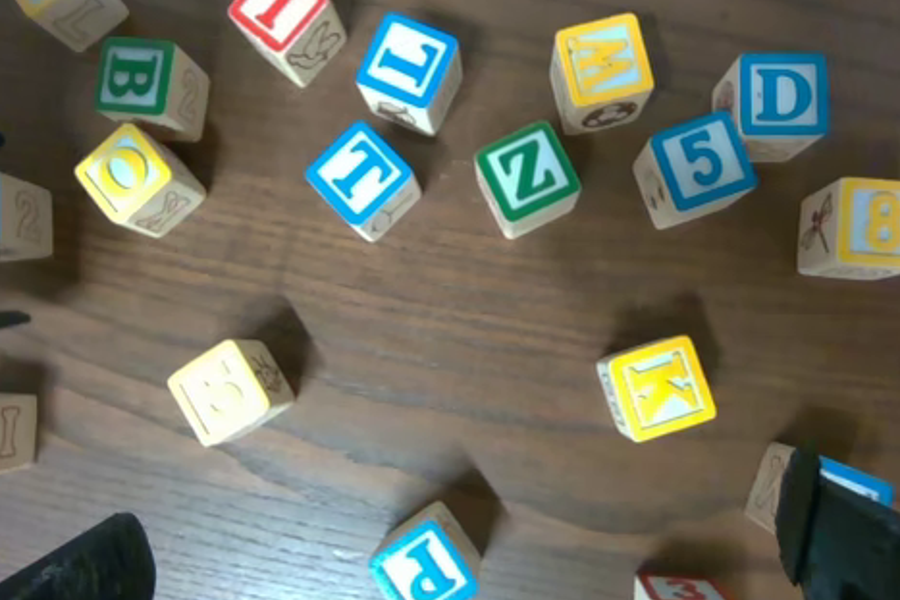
After mirroring the image top-to-bottom, which would appear higher, the cube located at (694, 172) or the green block located at (137, 60)?
Answer: the cube
Which edge of the image, left or right, should be trimmed inward to remove the green block located at (137, 60) while keeping the cube located at (694, 172)?
Answer: left
Shifting my gaze from the green block located at (137, 60) to the cube located at (694, 172) in this shot, do my eyes move left or right?
Answer: right
